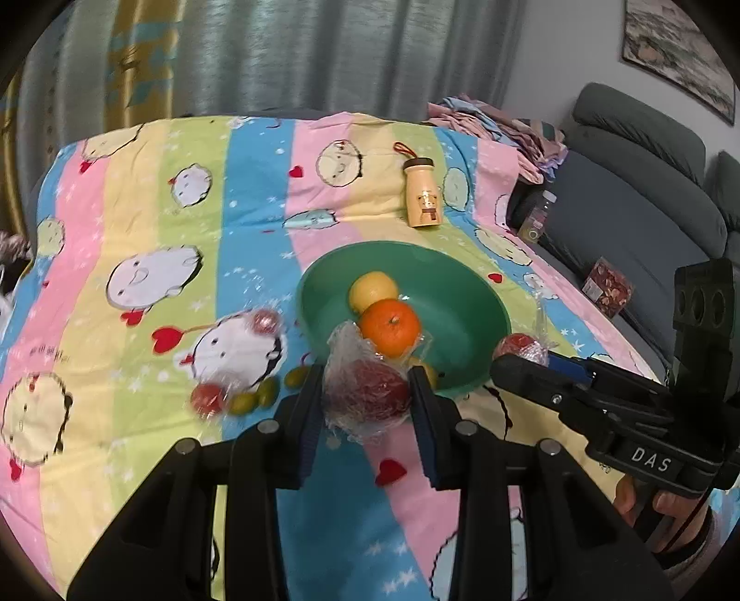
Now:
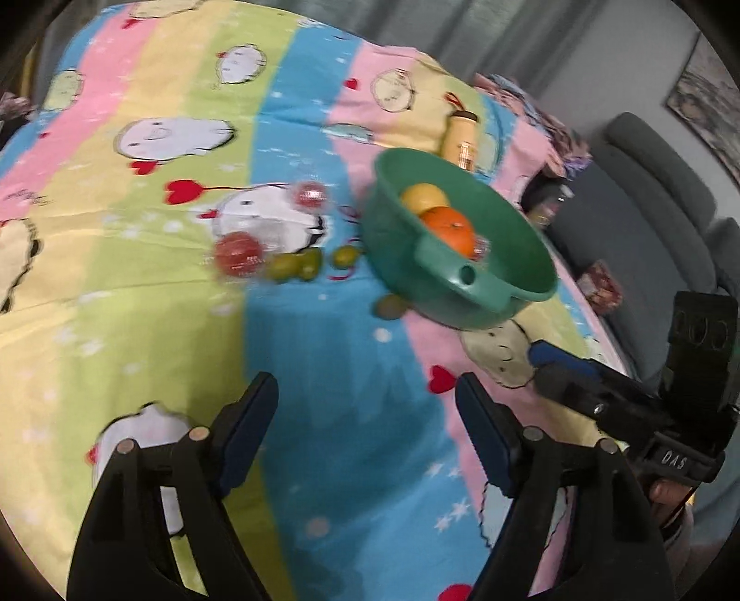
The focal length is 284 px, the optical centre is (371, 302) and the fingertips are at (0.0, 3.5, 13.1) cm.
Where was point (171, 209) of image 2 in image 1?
[160, 359]
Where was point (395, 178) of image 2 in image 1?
[339, 278]
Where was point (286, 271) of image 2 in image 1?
[246, 407]
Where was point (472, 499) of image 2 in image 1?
[420, 567]
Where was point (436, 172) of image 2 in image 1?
[380, 257]
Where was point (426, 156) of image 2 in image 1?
[364, 246]
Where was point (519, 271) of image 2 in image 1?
[482, 332]
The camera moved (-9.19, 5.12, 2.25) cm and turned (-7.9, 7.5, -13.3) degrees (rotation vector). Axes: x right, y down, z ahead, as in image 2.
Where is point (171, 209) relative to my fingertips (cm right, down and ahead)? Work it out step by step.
Same point in image 1: (160, 359)
Lens distortion: too large to triangulate
Depth: about 18.3 cm
Right of the camera: about -16.6 cm
Down from the camera: about -7.7 cm
Offset = (right, down, depth) - fingertips = (-16.6, -7.7, 18.3) - (0.0, 3.5, 13.1) = (-16.6, -11.2, 5.2) cm
Would closing now pinch that exact spot? no
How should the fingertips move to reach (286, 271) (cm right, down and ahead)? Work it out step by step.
Same point in image 1: (246, 407)
Lens distortion: too large to triangulate
Depth: about 18.1 cm
Right of the camera: about -5.6 cm
Down from the camera: about -2.1 cm
Offset = (right, down, depth) - fingertips = (-5.6, -2.1, 18.1) - (0.0, 3.5, 13.1) = (-5.6, -5.6, 5.0) cm
Would closing now pinch that exact spot? no
